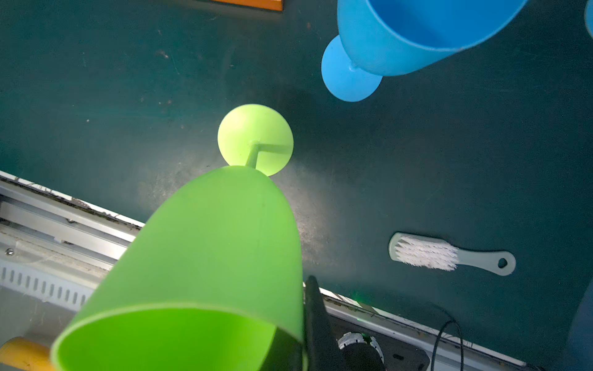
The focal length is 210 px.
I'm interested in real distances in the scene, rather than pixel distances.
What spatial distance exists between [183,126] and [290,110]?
0.135m

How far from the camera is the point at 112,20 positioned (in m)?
0.243

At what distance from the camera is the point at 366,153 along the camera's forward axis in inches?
10.30

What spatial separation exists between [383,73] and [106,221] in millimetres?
364

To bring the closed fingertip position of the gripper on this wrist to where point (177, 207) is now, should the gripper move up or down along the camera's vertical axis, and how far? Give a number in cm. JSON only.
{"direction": "up", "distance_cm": 3.7}

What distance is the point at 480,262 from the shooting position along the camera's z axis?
0.276m

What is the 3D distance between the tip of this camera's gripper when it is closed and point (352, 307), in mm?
252

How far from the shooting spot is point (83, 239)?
10.94 inches

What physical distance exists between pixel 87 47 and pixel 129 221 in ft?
0.669

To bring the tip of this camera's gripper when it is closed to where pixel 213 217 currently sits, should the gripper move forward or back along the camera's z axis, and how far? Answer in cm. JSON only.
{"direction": "back", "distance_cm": 1.8}

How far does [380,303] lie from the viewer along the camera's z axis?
0.287 m

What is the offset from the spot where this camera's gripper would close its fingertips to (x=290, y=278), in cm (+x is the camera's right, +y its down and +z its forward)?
(-0.2, -1.6, -2.3)

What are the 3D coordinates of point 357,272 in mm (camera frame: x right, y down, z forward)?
(79, 130, 281)

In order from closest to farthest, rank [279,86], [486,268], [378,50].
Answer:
1. [378,50]
2. [279,86]
3. [486,268]

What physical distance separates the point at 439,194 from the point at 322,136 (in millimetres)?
166

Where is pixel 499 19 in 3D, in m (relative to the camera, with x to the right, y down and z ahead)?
(0.092, -0.065, 0.095)

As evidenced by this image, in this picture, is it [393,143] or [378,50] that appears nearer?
[378,50]

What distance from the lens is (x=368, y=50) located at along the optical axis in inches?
4.58

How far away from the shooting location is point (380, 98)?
254mm

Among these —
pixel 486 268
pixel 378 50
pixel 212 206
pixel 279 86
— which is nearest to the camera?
pixel 212 206

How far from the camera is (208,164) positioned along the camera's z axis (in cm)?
26.4

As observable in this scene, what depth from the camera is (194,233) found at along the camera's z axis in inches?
2.73

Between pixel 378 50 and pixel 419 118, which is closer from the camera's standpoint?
pixel 378 50

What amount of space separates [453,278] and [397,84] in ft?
0.828

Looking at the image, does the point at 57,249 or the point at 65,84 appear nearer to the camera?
the point at 65,84

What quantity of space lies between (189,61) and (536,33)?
0.416 metres

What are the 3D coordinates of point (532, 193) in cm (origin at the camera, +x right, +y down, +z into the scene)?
(30.1, 2.8, 26.7)
